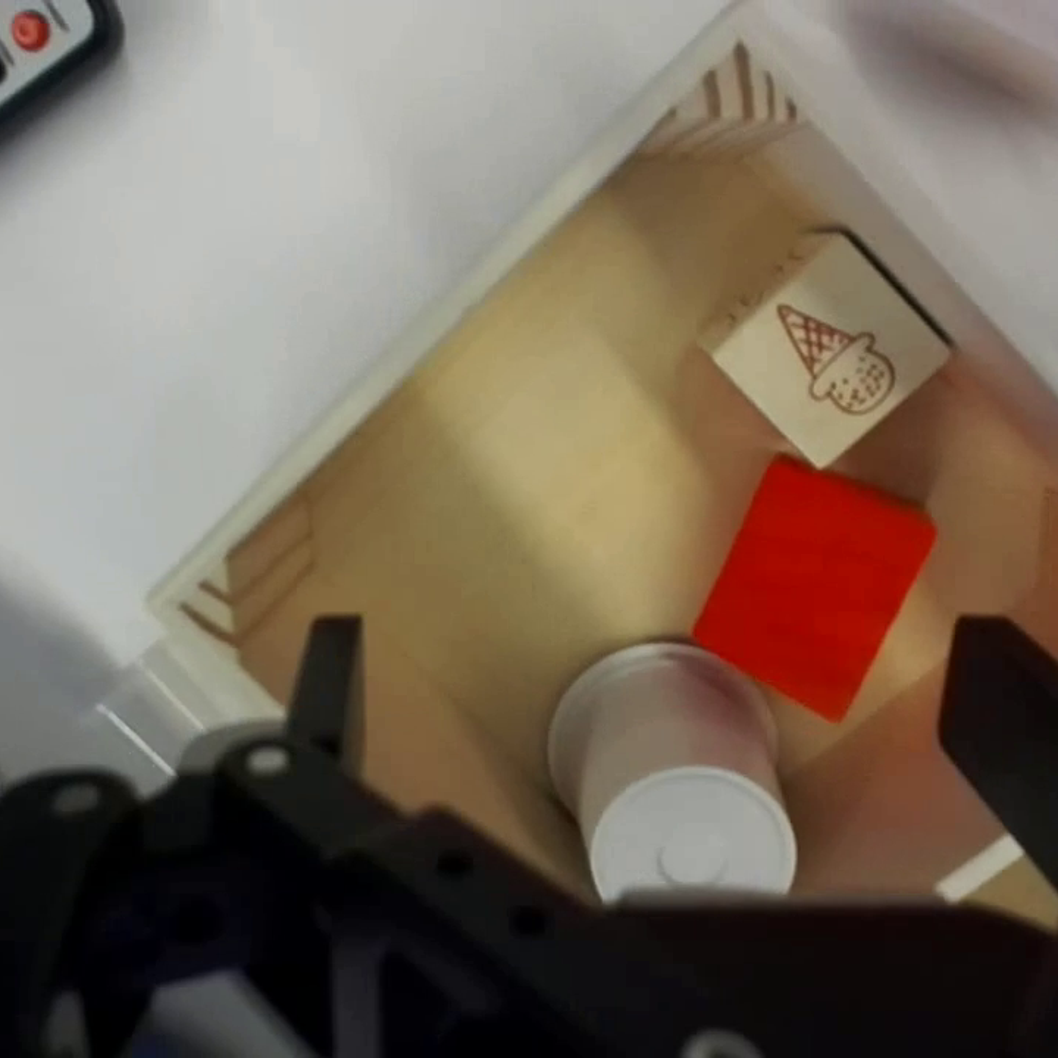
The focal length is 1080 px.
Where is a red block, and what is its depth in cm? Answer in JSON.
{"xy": [832, 545], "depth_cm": 20.9}
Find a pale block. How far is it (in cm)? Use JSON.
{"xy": [826, 347], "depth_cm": 19.4}
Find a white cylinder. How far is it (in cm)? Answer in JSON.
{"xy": [663, 729], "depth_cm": 21.1}
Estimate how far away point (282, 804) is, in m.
0.11
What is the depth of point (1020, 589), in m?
0.23
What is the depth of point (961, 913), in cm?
9.5
